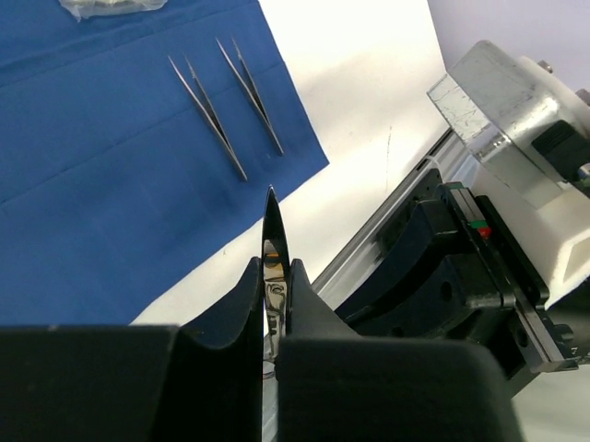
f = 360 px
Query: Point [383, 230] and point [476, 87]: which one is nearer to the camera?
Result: point [476, 87]
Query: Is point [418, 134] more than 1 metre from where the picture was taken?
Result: no
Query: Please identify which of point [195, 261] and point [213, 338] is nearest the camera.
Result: point [213, 338]
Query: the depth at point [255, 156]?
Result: approximately 0.385 metres
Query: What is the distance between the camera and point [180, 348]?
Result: approximately 0.036 metres
